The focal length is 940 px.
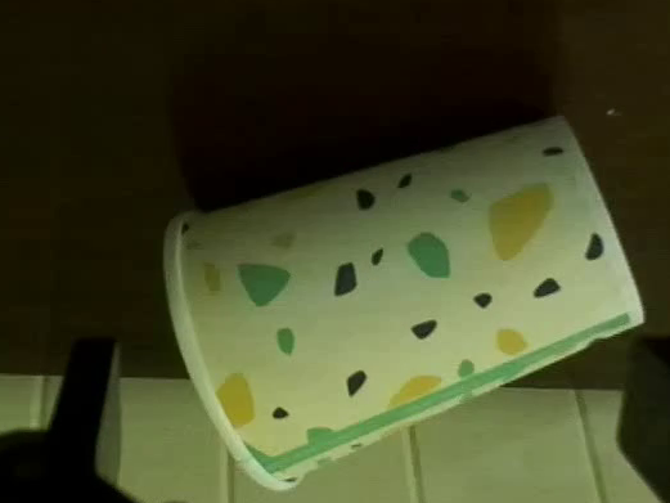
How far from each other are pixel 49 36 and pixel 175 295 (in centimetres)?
7.5

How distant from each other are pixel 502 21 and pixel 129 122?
3.97 inches

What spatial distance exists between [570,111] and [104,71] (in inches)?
5.06

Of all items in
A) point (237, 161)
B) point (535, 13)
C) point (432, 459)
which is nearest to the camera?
point (535, 13)

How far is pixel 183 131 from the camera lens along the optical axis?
0.863ft

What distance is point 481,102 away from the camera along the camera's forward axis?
0.267 metres

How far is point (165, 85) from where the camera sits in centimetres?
24.6

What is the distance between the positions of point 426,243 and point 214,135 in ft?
0.222

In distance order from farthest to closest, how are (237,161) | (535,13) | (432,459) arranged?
1. (432,459)
2. (237,161)
3. (535,13)

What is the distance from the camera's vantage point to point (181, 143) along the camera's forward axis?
26.8cm

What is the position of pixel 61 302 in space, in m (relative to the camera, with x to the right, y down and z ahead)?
(-0.102, 0.019, 0.342)

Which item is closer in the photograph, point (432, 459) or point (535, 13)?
point (535, 13)

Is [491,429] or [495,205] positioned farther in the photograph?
[491,429]

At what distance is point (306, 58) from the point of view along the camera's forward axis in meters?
0.243

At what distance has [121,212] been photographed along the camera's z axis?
0.972ft

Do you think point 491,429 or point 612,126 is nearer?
point 612,126

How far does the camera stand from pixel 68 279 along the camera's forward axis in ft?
1.083

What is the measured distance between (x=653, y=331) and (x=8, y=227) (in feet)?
0.824

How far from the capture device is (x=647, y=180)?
1.007ft

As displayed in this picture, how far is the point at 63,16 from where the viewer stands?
0.716 ft

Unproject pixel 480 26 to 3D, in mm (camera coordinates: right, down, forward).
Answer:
(35, -56, 240)

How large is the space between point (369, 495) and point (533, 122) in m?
0.204

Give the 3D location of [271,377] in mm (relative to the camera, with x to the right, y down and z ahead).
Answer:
(-17, 33, 244)
